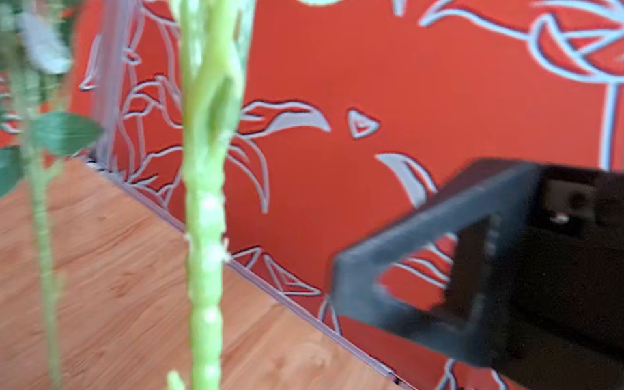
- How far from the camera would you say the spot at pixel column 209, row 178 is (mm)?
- 69 mm
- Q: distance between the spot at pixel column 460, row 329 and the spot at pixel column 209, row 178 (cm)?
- 12 cm
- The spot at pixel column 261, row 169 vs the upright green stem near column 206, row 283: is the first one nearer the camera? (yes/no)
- no
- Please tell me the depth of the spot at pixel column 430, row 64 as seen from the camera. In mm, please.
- 609 mm
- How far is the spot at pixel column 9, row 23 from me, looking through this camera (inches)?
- 7 in
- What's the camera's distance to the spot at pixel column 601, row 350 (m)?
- 0.15 m
